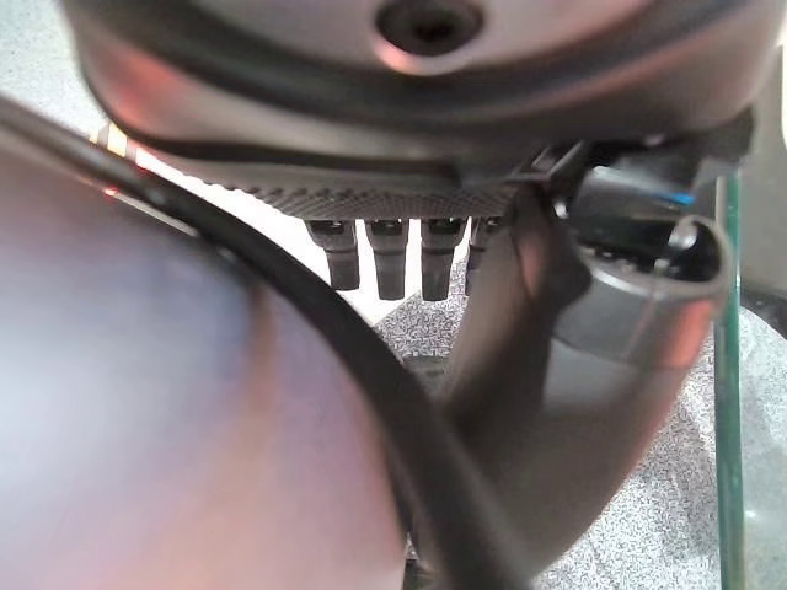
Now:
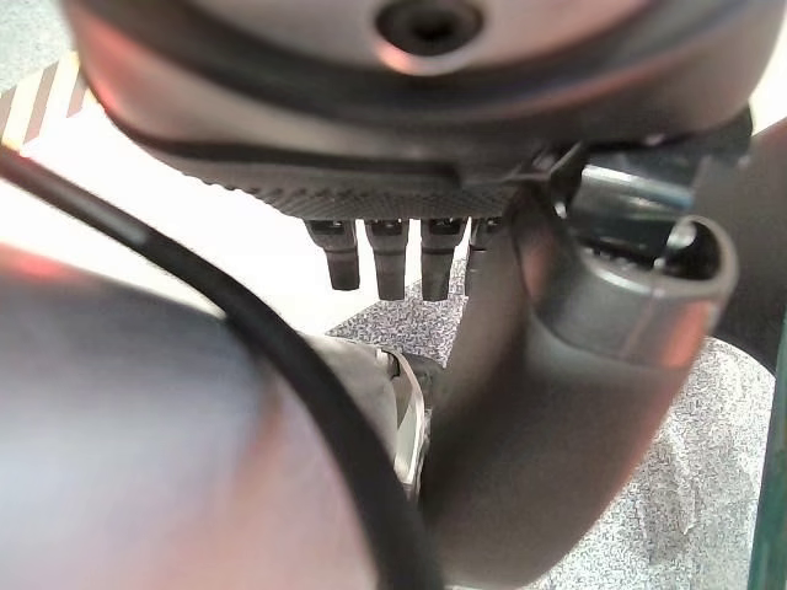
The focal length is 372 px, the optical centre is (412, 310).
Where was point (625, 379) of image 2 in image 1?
on the gripper
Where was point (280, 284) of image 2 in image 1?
hidden
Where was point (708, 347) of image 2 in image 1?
hidden
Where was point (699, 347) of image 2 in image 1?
on the gripper
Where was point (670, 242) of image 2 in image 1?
on the gripper
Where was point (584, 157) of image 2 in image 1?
on the gripper
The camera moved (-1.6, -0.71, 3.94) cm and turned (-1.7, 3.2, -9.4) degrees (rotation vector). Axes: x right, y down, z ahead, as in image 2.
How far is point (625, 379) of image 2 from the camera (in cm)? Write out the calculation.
Same point in image 1: it moves with the camera, so can't triangulate
Depth by eye ~ 5.5 cm
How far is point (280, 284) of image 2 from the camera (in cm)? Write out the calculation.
Same point in image 1: hidden, so can't triangulate
Depth by eye ~ 49.9 cm
